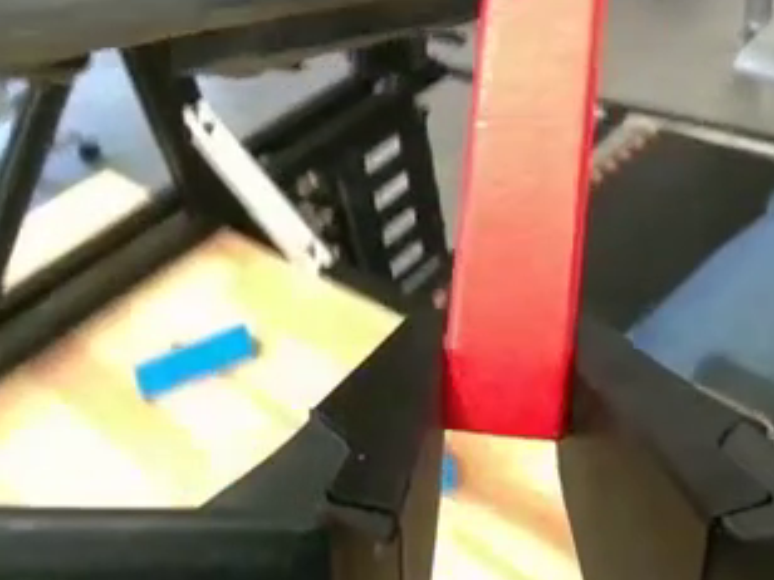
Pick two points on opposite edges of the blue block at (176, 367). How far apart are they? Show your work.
Actual size ≈ 7.7 cm
Endpoints: (136, 383), (251, 339)
Apparent size = √((251 − 136)² + (383 − 339)²) = 123 px
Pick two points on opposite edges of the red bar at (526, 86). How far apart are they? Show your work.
Actual size ≈ 1.4 cm
Endpoints: (475, 81), (593, 94)
Apparent size = √((593 − 475)² + (94 − 81)²) = 119 px
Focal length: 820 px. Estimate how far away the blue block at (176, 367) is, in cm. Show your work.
Depth = focal length × actual size ÷ apparent size = 820 × 7.7 ÷ 123 = 51.3 cm
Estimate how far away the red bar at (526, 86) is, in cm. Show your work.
Depth = focal length × actual size ÷ apparent size = 820 × 1.4 ÷ 119 = 9.6 cm
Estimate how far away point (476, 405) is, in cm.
9.4
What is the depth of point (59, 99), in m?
0.526
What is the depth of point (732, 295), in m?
0.793
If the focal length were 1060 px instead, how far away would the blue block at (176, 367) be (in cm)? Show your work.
Depth = focal length × actual size ÷ apparent size = 1060 × 7.7 ÷ 123 = 66.4 cm
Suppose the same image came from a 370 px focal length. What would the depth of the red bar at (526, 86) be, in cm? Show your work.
Depth = focal length × actual size ÷ apparent size = 370 × 1.4 ÷ 119 = 4.4 cm
